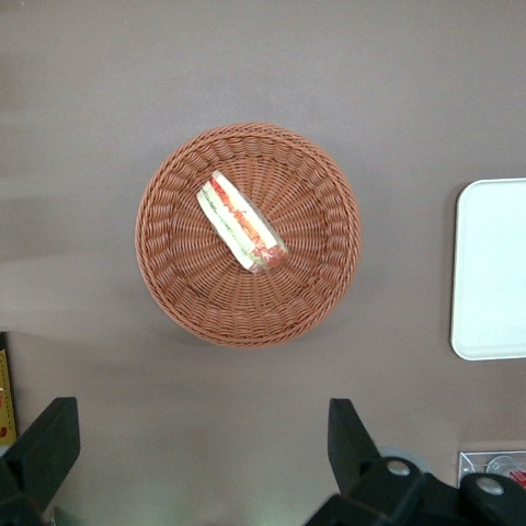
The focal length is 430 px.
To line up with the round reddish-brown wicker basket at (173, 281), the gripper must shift left.
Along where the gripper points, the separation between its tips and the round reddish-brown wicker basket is 43.1cm.
